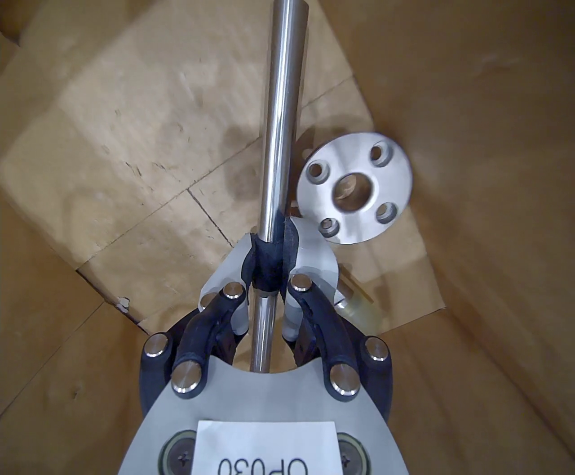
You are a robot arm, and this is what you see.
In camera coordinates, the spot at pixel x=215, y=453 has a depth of 62 millimetres.
